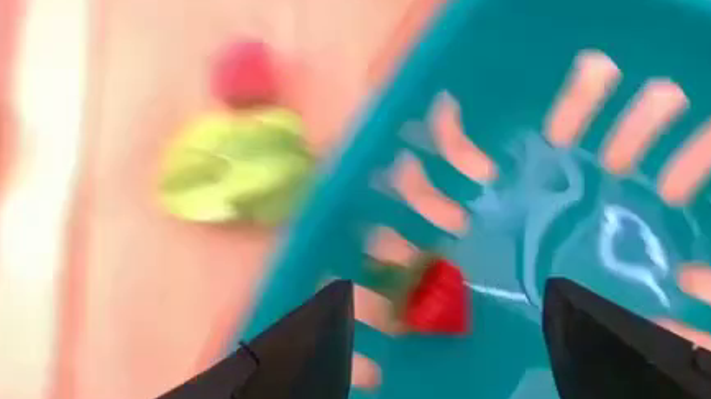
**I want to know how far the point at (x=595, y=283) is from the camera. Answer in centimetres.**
22.2 centimetres

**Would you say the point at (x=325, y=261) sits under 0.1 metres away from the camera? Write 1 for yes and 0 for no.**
0

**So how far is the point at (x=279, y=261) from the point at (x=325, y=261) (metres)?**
0.026 metres

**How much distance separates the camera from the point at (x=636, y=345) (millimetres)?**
70 millimetres

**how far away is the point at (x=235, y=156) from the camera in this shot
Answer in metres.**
0.217 metres

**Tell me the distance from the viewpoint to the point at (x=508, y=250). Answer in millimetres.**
232 millimetres

